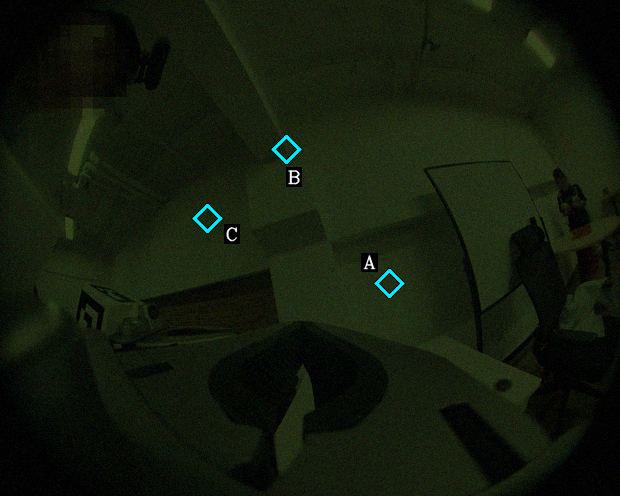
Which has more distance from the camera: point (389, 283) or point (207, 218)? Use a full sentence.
Of point (207, 218) and point (389, 283), the more distant from the viewpoint is point (207, 218).
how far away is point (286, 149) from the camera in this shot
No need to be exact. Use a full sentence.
By my estimate, point (286, 149) is 87 centimetres from the camera.
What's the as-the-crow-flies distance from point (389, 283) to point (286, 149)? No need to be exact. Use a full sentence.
In the real scene, point (389, 283) and point (286, 149) are separated by 112 centimetres, point to point.
